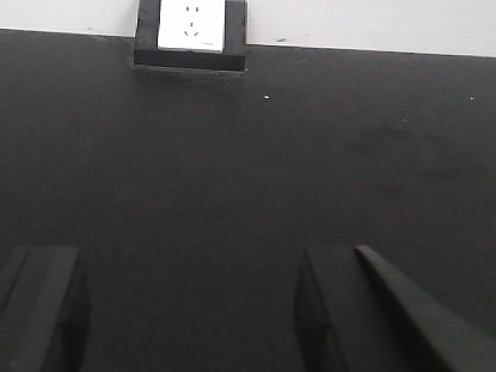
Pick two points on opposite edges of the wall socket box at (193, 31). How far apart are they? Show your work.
Actual size ≈ 14.3 cm
Opposite edges: (137, 28), (245, 34)
Apparent size = √((245 − 137)² + (34 − 28)²) = 108 px
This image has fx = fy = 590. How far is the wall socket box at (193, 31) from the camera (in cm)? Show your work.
Distance from the camera = focal length × actual size / apparent size = 590 × 14.3 / 108 = 78.1 cm
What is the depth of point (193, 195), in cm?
55.7
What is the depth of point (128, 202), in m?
0.544
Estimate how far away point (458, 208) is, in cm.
55.9
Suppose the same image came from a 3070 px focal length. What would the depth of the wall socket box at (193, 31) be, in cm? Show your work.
Distance from the camera = focal length × actual size / apparent size = 3070 × 14.3 / 108 = 406.5 cm
